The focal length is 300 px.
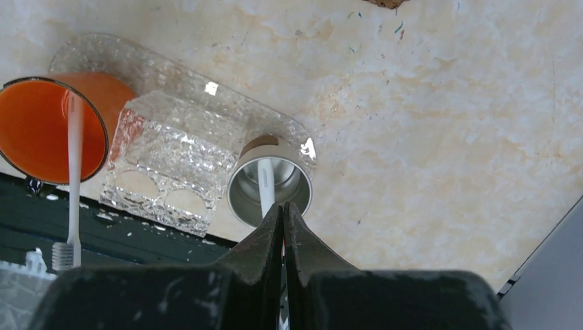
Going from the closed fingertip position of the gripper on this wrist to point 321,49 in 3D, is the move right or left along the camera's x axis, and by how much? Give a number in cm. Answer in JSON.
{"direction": "right", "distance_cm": 3.5}

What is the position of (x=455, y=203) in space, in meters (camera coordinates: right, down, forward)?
(0.222, 0.050, 0.402)

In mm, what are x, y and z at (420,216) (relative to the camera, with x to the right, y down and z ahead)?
(176, 68, 405)

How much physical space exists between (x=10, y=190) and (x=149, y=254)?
171 millimetres

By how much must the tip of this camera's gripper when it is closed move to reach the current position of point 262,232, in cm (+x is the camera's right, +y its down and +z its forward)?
(-0.6, 0.2, -4.6)

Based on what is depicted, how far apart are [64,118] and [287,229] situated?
0.29m

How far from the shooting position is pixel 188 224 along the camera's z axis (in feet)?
1.23

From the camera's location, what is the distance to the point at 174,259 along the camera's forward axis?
395 mm

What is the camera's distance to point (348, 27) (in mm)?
304

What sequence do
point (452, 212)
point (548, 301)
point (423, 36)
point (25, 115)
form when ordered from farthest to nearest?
point (548, 301) → point (452, 212) → point (423, 36) → point (25, 115)

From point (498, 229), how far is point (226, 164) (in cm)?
39.4

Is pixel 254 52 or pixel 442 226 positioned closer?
pixel 254 52

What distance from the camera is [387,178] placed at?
1.235ft

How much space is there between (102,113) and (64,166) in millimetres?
72

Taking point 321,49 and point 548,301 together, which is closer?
point 321,49

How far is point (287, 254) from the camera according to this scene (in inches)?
3.42

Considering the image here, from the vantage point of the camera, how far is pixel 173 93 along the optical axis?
312mm

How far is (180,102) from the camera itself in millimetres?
313

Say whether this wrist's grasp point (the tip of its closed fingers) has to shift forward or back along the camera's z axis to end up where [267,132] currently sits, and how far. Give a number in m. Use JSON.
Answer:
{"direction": "forward", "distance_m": 0.190}

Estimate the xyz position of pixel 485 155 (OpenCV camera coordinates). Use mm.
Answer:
(248, -14, 376)

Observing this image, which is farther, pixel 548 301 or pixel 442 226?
pixel 548 301

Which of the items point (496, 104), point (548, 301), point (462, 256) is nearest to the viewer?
point (496, 104)

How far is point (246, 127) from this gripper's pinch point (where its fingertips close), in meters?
0.20

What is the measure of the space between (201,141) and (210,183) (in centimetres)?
5.4

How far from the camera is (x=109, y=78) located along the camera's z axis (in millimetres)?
284

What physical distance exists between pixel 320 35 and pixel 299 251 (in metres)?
0.27

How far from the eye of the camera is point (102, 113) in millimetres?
233
